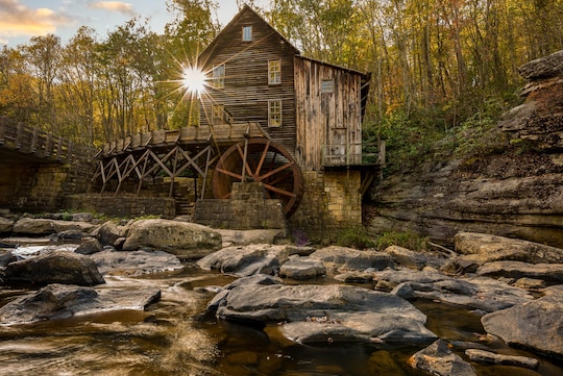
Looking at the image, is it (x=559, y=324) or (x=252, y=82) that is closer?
(x=559, y=324)

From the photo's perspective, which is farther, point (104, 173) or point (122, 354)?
point (104, 173)

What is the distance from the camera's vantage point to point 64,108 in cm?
2903

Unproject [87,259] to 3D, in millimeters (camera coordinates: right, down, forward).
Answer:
(-3113, 1149, 4730)

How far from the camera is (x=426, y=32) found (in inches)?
724

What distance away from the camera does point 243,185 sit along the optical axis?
1206 cm

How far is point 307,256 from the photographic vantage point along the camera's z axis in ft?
25.5

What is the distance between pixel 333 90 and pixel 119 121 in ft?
75.4

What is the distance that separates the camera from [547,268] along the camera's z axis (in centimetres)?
620

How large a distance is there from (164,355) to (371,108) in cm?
2357

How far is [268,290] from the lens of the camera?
3.71 m

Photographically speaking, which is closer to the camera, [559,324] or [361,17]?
[559,324]

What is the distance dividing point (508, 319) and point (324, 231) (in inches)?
416

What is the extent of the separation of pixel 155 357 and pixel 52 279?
127 inches

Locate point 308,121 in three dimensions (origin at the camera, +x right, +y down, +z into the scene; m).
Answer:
(1.33, -3.42, 15.54)

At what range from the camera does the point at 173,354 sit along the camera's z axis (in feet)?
8.03

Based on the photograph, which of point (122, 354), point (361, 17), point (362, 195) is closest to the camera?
point (122, 354)

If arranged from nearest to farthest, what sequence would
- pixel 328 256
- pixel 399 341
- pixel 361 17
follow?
pixel 399 341 < pixel 328 256 < pixel 361 17

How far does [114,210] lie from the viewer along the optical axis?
14.5m

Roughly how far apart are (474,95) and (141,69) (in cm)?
2399

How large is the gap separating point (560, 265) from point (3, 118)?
2325 cm

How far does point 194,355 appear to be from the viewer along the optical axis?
2458 millimetres

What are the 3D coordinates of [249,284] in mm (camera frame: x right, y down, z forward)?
(-420, 1255, 3923)
